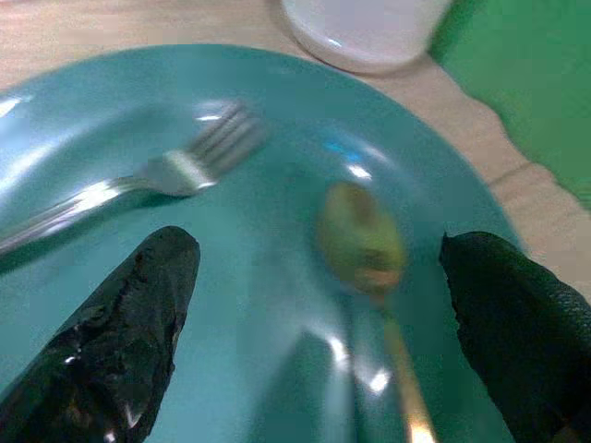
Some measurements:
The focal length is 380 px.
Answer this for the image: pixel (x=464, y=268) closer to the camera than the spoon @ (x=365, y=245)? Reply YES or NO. YES
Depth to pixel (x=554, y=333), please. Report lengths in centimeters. 6.4 cm
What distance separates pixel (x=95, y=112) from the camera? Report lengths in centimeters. 15.1 cm
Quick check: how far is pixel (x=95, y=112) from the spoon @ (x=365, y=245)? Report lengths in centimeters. 12.2 cm
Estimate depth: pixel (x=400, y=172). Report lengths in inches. 6.8 in
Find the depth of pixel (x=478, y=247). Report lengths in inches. 3.3 in
